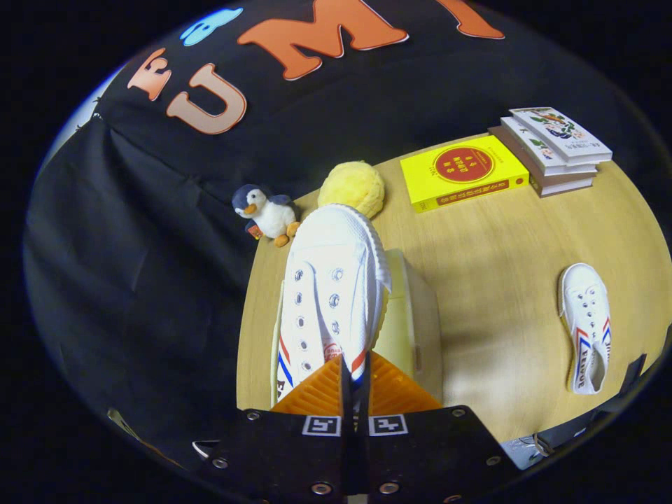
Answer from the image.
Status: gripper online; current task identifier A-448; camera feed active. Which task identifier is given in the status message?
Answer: A-448
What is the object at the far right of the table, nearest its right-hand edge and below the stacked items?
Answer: A white sneaker
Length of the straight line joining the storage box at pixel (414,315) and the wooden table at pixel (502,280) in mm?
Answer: ~214 millimeters
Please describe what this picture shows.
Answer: A gripper with orange fingers holds a white shoe above a pale box on a table, which also bears a matching shoe, a plush penguin, a fluffy yellow ball and several books, with a black cloth and large letters behind.
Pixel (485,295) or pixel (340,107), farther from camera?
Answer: It would be pixel (340,107).
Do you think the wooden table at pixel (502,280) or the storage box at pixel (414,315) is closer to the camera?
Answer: The storage box is closer to the camera.
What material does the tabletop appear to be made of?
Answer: Wood, or a wood-look laminate
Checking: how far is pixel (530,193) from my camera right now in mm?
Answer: That's 336 millimeters.
